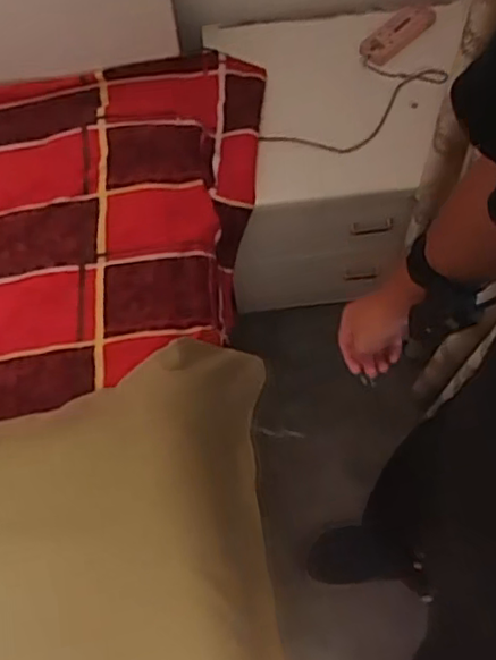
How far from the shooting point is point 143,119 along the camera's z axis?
1127 millimetres

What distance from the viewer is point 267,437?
141.1cm

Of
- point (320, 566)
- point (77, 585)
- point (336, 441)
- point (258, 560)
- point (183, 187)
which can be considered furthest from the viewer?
point (336, 441)

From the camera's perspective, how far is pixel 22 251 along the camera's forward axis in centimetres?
108.1

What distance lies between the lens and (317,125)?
1.281 meters

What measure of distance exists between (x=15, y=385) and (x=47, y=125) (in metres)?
0.430

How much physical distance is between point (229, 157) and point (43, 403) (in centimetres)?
45.1

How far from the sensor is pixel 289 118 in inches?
50.61

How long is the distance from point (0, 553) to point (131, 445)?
0.566ft

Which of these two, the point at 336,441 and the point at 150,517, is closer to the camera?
the point at 150,517

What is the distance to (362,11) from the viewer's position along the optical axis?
124.1 cm

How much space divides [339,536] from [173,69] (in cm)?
85.3

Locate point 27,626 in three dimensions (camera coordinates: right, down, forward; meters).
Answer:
(-0.224, 0.302, 0.753)

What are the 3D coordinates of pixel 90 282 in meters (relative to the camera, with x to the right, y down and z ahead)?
(-0.228, -0.068, 1.052)

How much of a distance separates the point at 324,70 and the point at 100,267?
1.775 ft

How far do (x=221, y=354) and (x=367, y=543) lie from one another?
53.7cm

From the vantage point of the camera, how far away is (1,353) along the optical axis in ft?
3.382

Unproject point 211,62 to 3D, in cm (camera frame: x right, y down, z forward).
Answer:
(-5.8, -42.5, 114.2)

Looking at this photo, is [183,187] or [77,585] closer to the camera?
[77,585]

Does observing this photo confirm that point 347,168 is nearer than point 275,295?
Yes

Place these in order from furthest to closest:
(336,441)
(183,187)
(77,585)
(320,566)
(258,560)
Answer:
(336,441) > (320,566) > (183,187) > (258,560) > (77,585)

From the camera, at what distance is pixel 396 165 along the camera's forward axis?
109.7 centimetres

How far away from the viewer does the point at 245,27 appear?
1212mm
